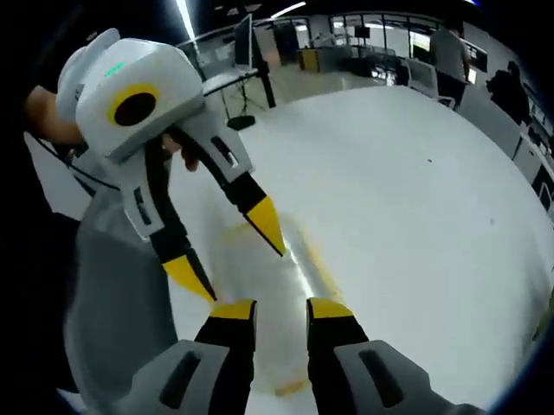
- more remote of the spot at x=326, y=135 and the container at x=273, y=285: spot at x=326, y=135
- the spot at x=316, y=86 depth estimate (cm): 293
- distance the container at x=273, y=285 to the spot at x=357, y=143 (cm): 36
